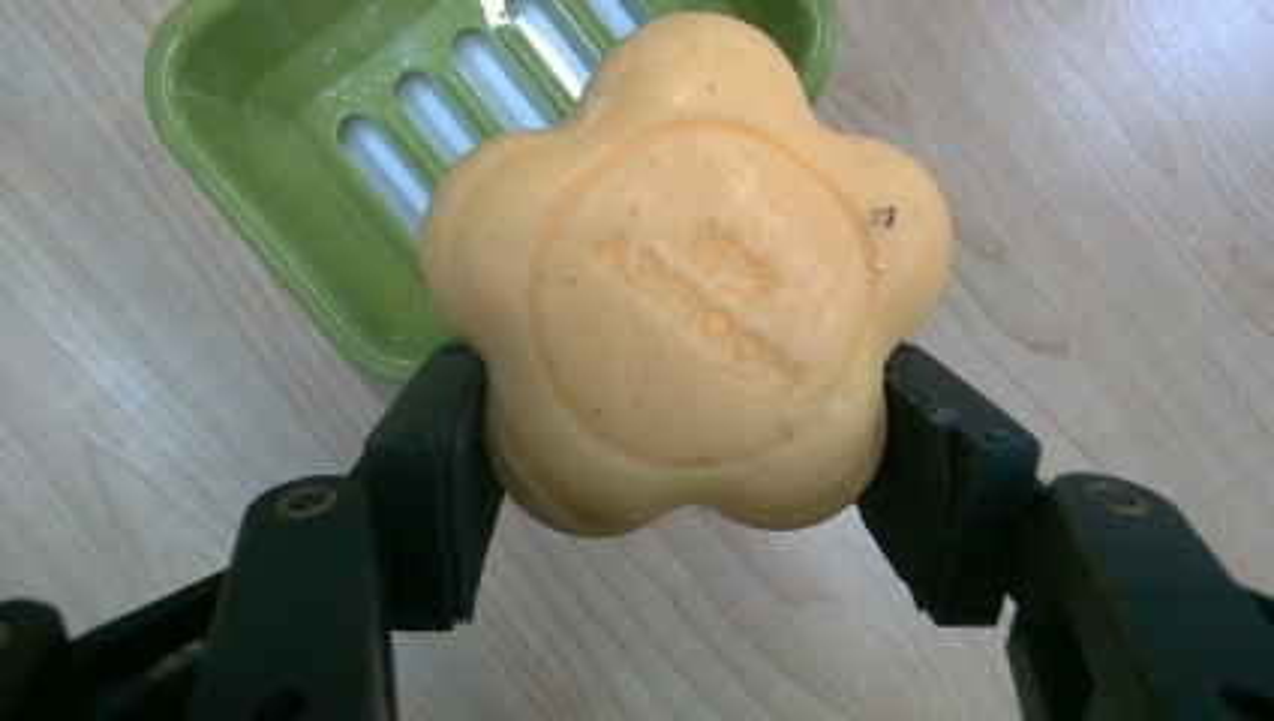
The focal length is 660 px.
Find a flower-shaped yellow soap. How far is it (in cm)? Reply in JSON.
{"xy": [686, 247], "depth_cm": 6.8}
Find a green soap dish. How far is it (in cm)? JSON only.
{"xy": [320, 97], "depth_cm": 15.4}
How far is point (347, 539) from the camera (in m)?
0.061
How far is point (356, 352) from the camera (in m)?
0.128
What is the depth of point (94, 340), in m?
0.163
